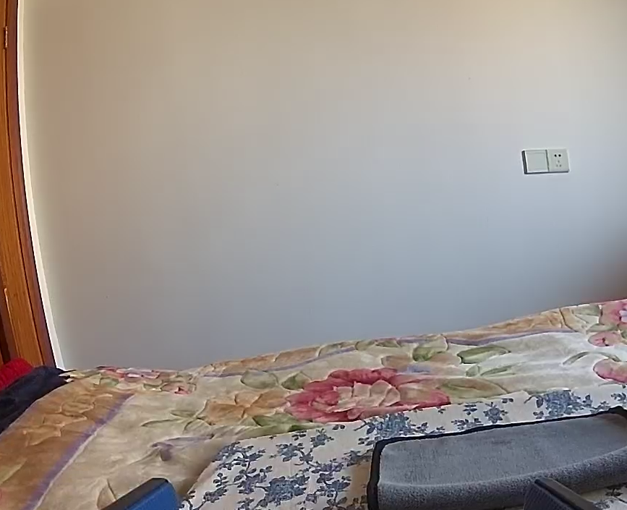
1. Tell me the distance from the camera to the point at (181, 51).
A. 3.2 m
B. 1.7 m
B
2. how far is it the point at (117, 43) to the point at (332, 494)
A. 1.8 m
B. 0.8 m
A
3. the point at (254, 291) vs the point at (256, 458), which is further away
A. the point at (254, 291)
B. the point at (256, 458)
A
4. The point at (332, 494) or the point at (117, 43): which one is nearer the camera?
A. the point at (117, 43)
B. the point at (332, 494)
B
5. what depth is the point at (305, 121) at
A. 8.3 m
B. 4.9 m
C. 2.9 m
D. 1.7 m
D
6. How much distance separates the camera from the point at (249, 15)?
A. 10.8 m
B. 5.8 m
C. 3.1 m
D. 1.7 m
D
